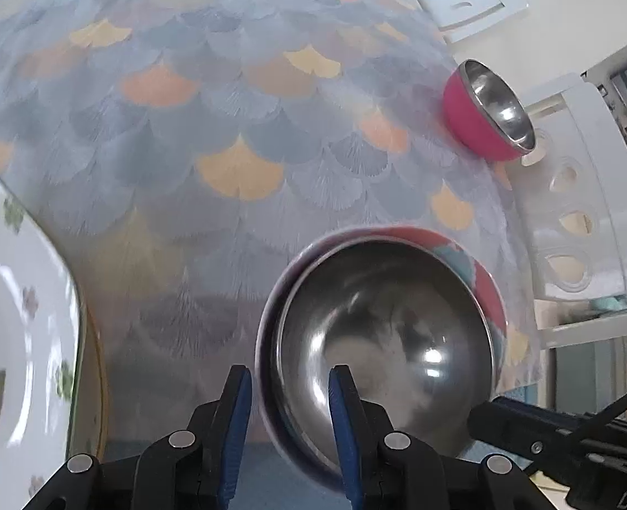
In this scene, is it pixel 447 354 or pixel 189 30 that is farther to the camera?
pixel 189 30

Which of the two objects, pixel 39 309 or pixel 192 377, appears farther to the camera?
pixel 192 377

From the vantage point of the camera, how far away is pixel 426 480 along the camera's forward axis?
60 millimetres

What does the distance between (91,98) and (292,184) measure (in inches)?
6.34

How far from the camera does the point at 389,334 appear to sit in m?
0.172

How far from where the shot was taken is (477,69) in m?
0.316

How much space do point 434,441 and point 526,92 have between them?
51.5 centimetres

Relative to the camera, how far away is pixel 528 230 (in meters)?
0.410

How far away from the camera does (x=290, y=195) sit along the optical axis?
0.230m

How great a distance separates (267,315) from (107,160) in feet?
0.484

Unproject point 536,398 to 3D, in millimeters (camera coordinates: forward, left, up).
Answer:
(290, -246, -147)

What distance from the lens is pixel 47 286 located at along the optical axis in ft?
0.376

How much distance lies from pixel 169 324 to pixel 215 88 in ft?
0.576

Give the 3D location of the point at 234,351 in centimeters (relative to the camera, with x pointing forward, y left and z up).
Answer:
(18.5, 4.5, -5.4)

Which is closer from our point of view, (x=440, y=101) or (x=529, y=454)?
(x=529, y=454)

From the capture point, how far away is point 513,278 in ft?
1.037

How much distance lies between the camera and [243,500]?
0.522 ft
